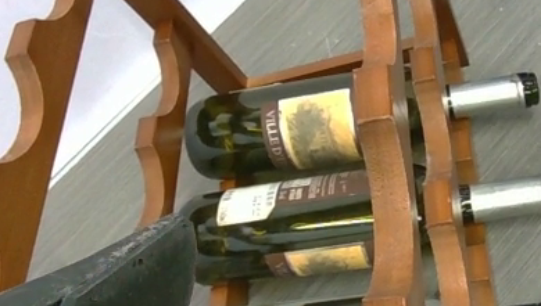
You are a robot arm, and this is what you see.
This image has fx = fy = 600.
Prompt: The point at <537, 93> vs the point at <378, 90>: is the first one nearer the camera? Yes or no?
Response: No

Prompt: the point at <519, 94> further from lens than the point at <110, 233>
Yes or no?
Response: No

Prompt: how far is the point at <537, 93> from the point at <250, 85> in real life
Give it in millimeters. No need to be exact. Just the number.
Response: 262

Prompt: What's the 3D distance the point at <267, 65> to the point at <378, 90>, in millimeters? No need to be exact. Just the number.
Response: 418

